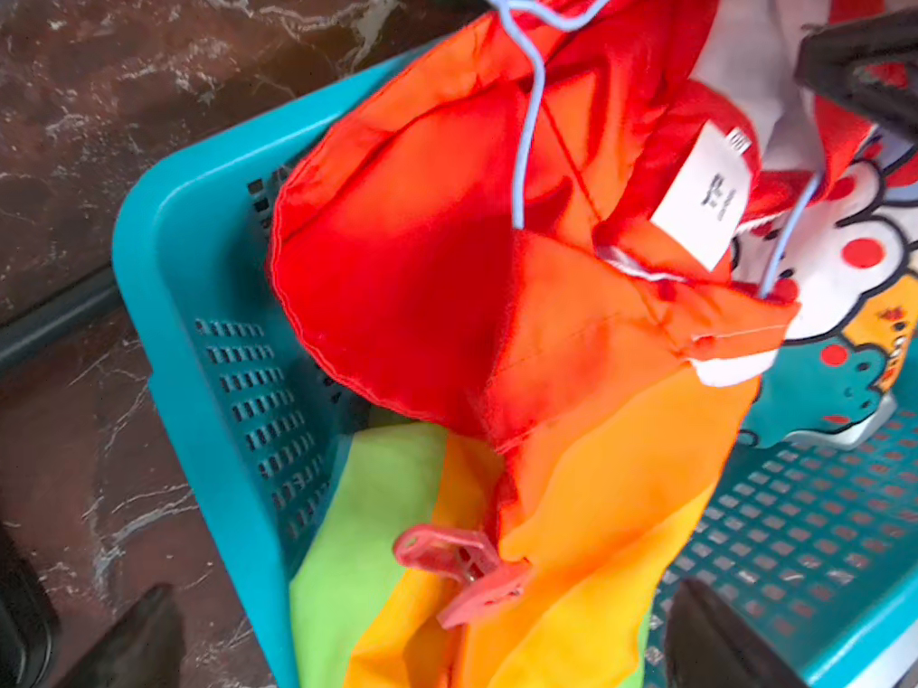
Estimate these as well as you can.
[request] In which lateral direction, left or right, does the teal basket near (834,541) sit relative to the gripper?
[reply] right
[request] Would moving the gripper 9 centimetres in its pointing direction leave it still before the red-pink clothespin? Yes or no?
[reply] no
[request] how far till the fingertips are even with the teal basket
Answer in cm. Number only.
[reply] 11.8
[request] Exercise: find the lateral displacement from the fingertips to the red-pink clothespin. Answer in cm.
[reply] right by 0.8
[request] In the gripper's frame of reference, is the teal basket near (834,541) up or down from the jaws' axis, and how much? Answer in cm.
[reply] down by 12.9
